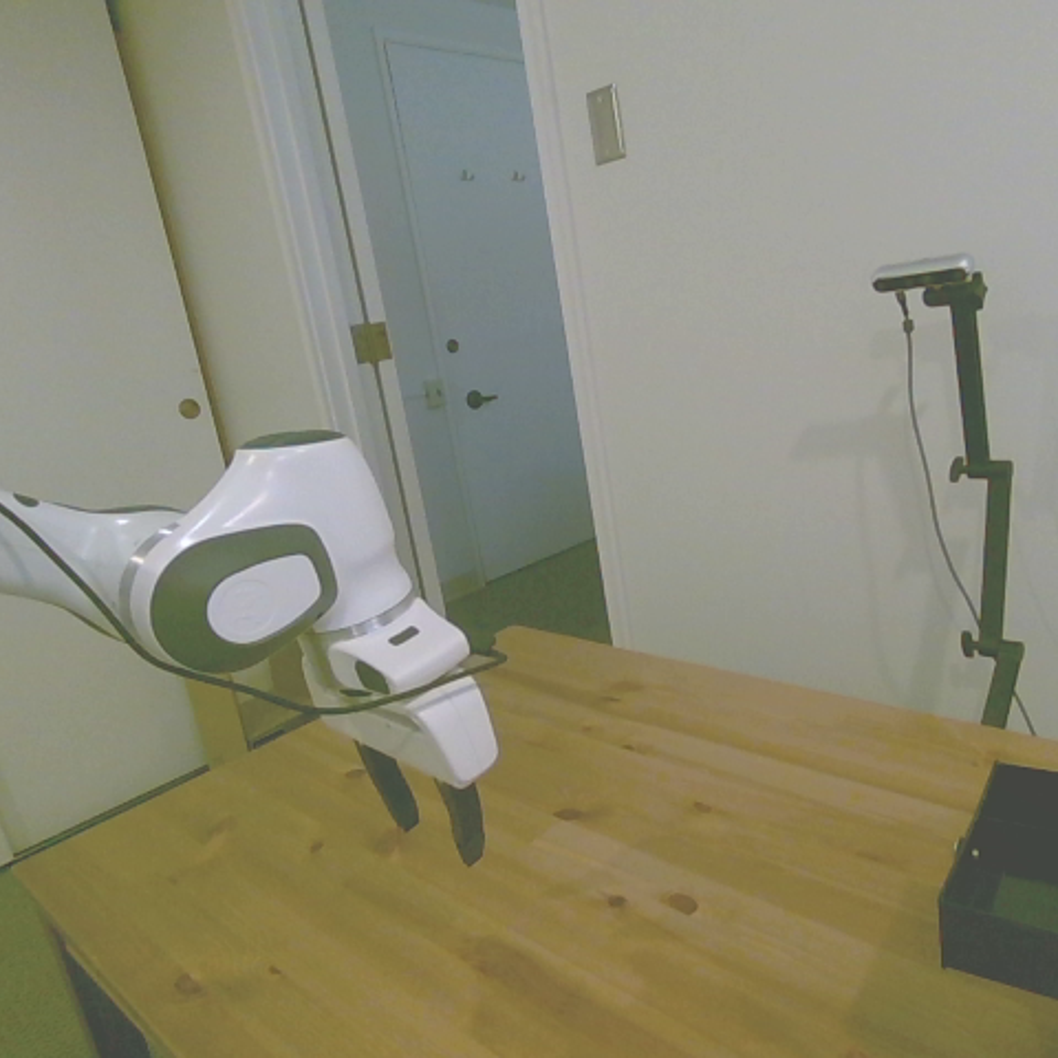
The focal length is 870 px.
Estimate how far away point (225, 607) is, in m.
0.511
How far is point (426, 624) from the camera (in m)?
0.616
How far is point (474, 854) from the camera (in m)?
0.677
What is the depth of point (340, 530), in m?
0.577
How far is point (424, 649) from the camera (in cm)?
59.2
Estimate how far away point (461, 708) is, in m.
0.597
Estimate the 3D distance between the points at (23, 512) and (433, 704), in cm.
27.6
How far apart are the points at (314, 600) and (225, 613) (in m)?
0.054
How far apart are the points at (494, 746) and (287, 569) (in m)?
0.190
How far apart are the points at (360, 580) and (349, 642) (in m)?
0.044
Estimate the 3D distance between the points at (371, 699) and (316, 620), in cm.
11.2
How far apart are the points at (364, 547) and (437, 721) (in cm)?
12.8
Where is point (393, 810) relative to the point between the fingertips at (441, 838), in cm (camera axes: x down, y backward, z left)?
-2.0, -1.2, 4.3
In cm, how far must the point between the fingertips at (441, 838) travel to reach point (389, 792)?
5.8
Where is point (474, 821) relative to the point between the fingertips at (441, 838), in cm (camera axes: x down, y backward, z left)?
-2.9, 4.3, -3.6
